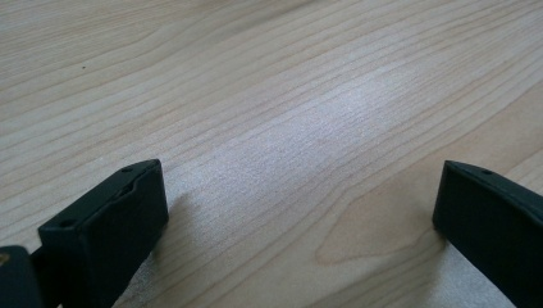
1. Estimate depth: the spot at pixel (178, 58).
I'd say 130 millimetres.
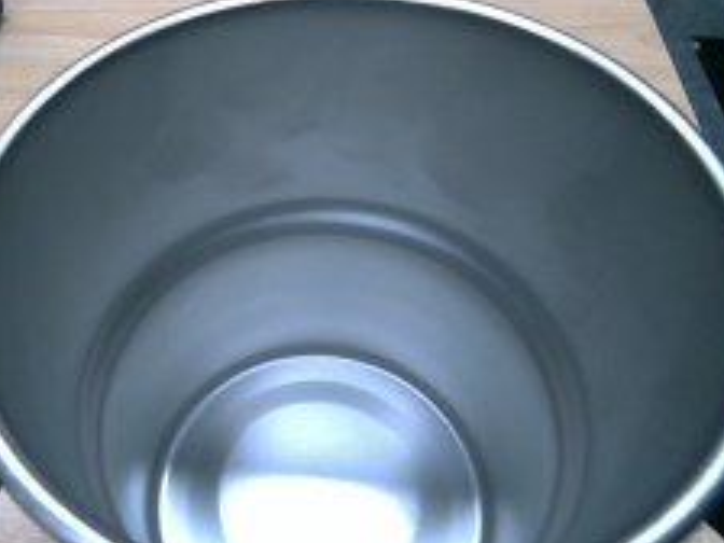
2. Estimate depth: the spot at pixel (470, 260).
I'd say 107 millimetres.
